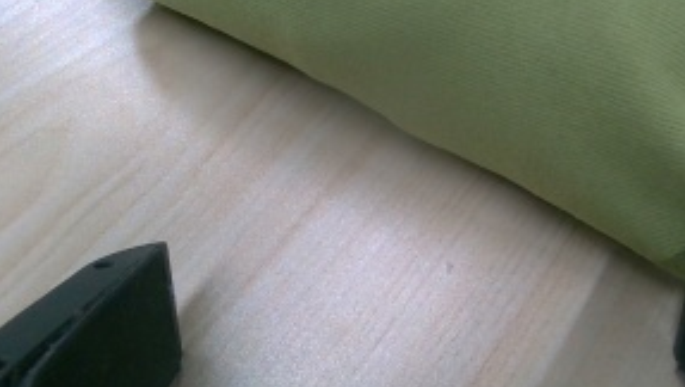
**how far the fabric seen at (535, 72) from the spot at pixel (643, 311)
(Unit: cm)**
Roughly 5.3 centimetres.

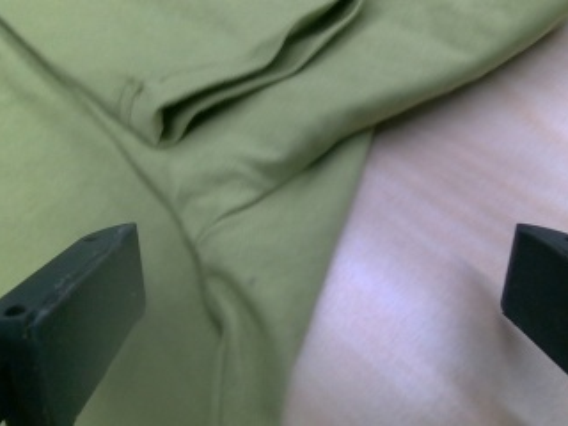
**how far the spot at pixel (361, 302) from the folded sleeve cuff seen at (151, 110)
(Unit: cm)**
Roughly 8.9 centimetres.

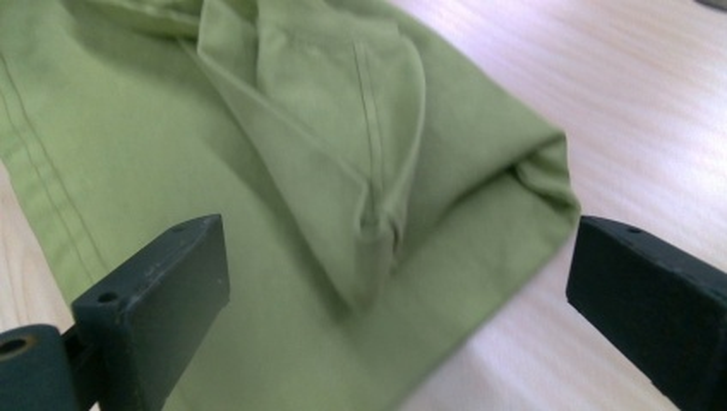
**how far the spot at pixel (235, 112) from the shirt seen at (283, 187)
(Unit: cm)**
Roughly 4.7 centimetres.

